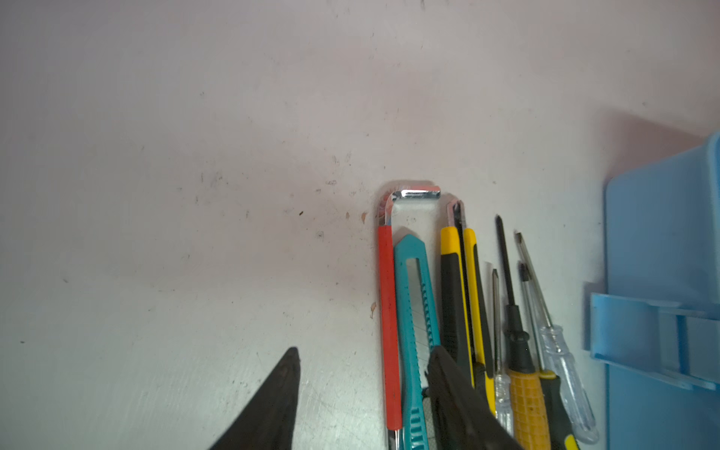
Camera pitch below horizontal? 78 deg
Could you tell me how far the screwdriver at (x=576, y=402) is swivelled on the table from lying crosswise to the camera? 77 deg
